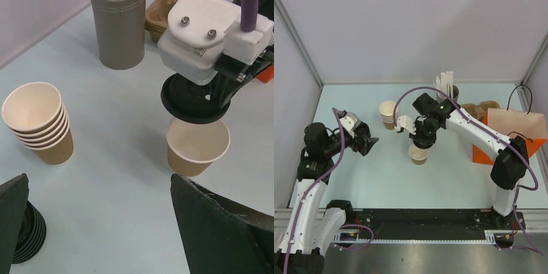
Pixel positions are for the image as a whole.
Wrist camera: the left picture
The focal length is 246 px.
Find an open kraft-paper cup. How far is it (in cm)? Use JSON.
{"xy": [198, 148], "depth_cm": 42.8}
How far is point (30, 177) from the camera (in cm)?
44.8
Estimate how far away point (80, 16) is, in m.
0.661
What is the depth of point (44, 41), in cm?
63.0
